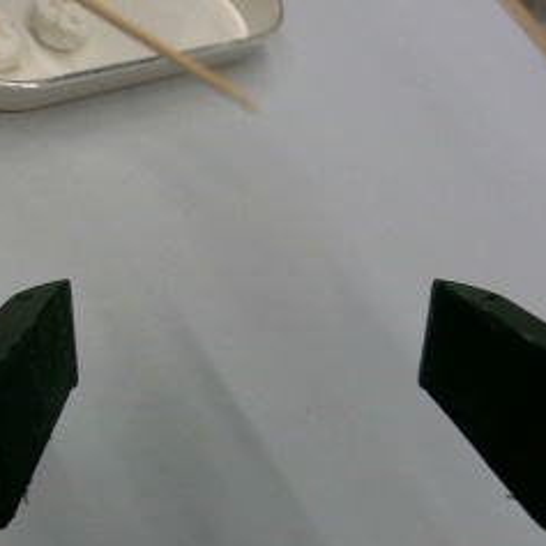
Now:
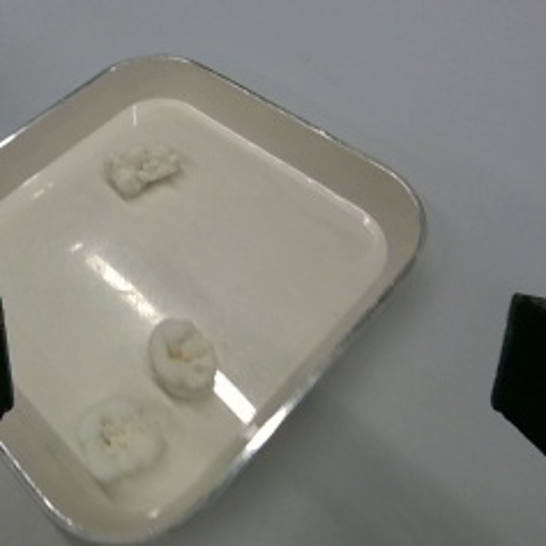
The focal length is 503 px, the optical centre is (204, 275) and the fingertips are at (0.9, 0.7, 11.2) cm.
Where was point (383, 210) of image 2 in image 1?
[248, 4]
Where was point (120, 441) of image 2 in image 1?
out of view
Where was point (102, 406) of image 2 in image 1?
out of view
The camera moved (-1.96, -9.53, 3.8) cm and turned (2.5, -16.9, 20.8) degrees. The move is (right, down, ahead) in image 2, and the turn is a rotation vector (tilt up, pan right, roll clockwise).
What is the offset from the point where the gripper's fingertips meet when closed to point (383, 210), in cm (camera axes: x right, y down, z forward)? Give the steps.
Same point in image 1: (248, 4)
Lens distortion: small
Corrected for the turn = (248, 4) rotated by (-2.5, 16.9, -20.8) degrees = (299, -4)
Shift in y = -4 - 210 = -214 px
Pixels from centre = -4 - 275 = -279 px
Depth = (focal length * move down - pixels from centre * move ahead) / shift = (503 * (-9.53) - (-279) * 3.8) / (-214) = (-4793.59 - (-1060.2)) / (-214) = -3733.39 / (-214) = 17.4 cm
Right of the camera = (x - centre x) * depth / focal length = (383 - 204) * 17.4 / 503 = 6.2 cm
Down from the camera = (y - centre y) * depth / focal length = (210 - 275) * 17.4 / 503 = -2.2 cm
Offset = (right, down, depth) - fingertips = (6.2, -2.2, 17.4) - (0.9, 0.7, 11.2) = (5.3, -2.9, 6.2) cm
Between the fingers? no
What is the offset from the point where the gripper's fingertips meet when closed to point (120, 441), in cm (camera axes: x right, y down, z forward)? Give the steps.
Same point in image 1: out of view, so can't triangulate
Depth ~ 13.9 cm
Right of the camera = (x - centre x) * depth / focal length = (120 - 204) * 13.9 / 503 = -2.3 cm
Down from the camera = (y - centre y) * depth / focal length = (441 - 275) * 13.9 / 503 = 4.6 cm
Offset = (right, down, depth) - fingertips = (-2.3, 4.6, 13.9) - (0.9, 0.7, 11.2) = (-3.2, 3.9, 2.7) cm
Between the fingers? no
